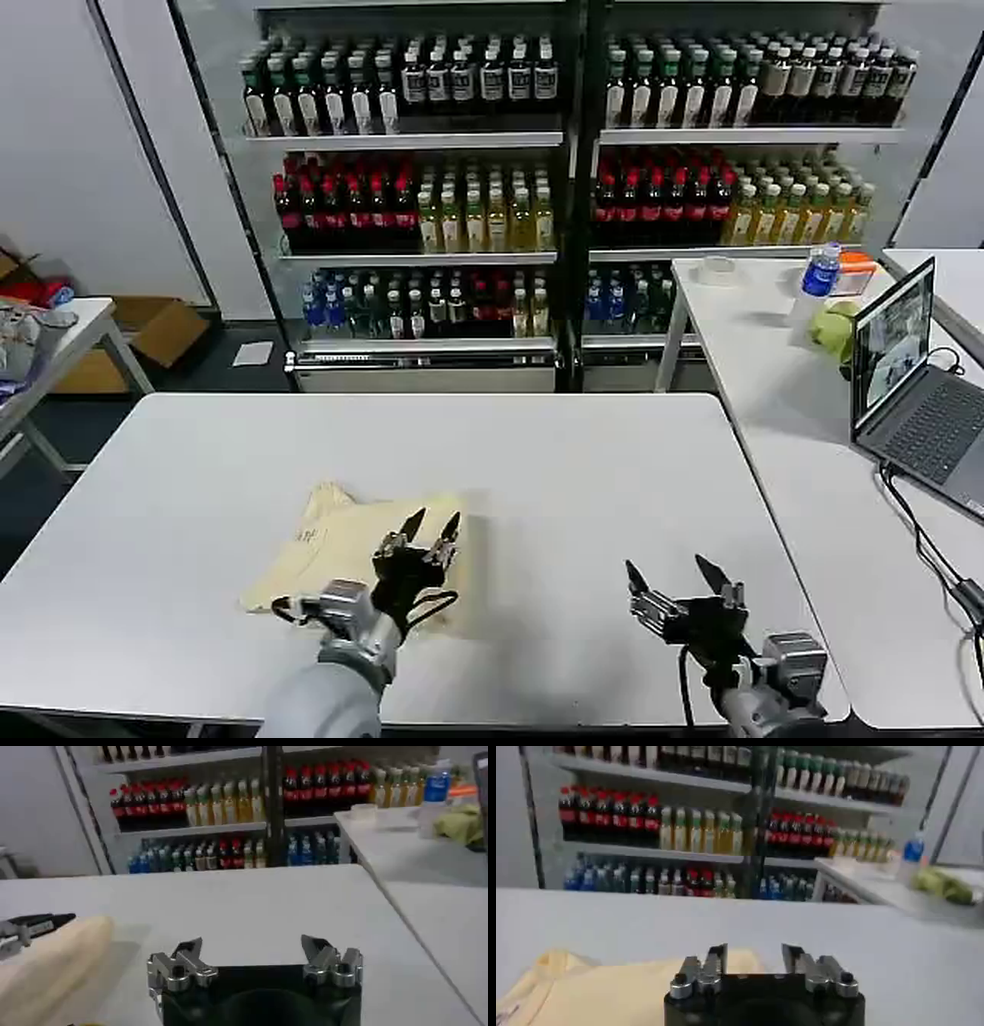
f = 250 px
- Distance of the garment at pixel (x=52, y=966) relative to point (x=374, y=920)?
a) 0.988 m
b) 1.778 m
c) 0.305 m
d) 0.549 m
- d) 0.549 m
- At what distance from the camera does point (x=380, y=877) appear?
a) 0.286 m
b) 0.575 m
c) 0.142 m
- b) 0.575 m
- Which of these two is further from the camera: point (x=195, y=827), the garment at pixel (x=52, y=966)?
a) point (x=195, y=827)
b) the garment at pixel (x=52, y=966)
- a) point (x=195, y=827)
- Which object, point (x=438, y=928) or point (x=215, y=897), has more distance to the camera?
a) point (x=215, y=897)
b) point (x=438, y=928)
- a) point (x=215, y=897)
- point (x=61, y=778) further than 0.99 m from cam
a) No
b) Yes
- b) Yes
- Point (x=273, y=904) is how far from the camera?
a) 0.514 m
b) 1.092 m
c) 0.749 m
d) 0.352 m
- a) 0.514 m
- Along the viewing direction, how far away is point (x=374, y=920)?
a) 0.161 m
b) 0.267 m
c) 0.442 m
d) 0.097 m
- c) 0.442 m
